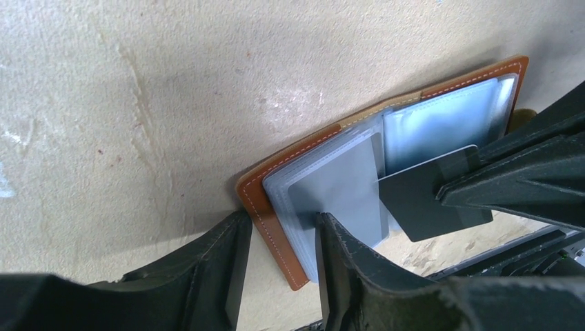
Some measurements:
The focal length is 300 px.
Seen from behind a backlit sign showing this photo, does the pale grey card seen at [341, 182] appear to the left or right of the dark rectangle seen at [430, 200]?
Right
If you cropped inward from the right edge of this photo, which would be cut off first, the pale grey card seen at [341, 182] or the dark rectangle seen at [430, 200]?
The dark rectangle
